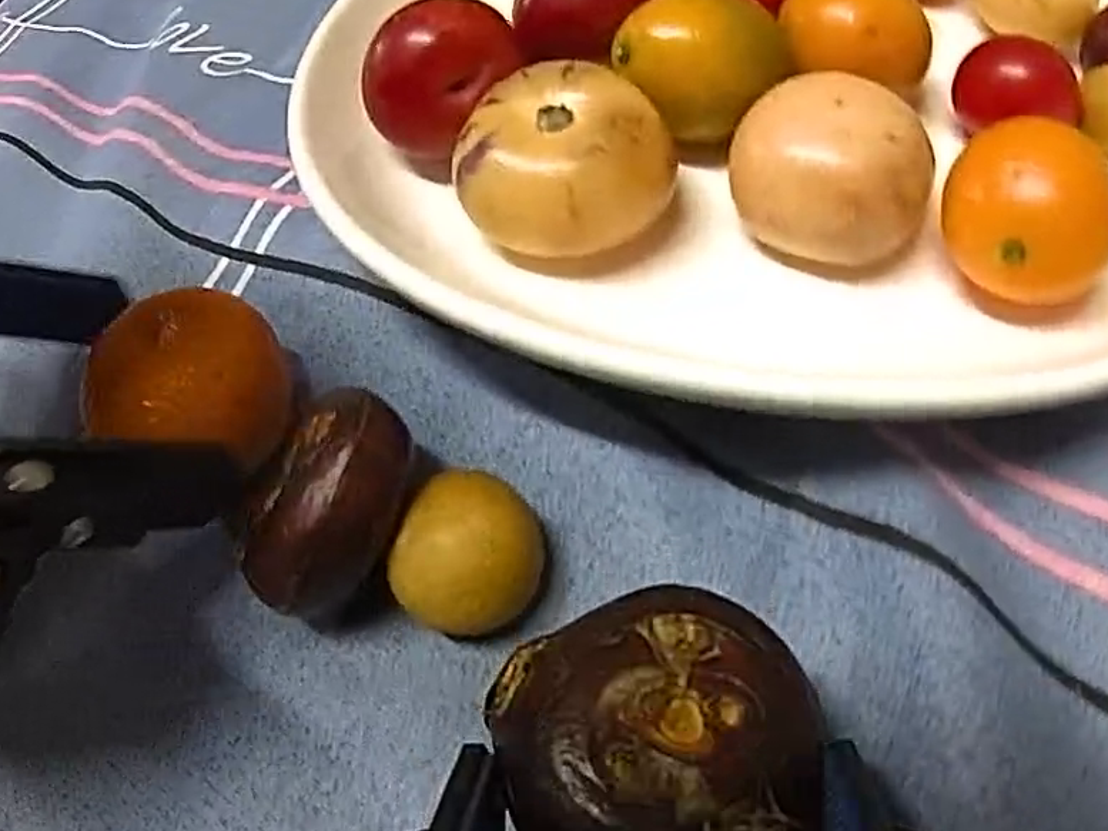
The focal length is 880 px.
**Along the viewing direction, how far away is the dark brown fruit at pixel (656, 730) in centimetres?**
10.7

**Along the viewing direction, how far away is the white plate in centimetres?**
17.0

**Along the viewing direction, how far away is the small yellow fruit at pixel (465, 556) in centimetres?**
13.8

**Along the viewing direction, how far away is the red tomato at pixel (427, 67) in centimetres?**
16.7

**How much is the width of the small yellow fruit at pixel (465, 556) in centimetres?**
2.5

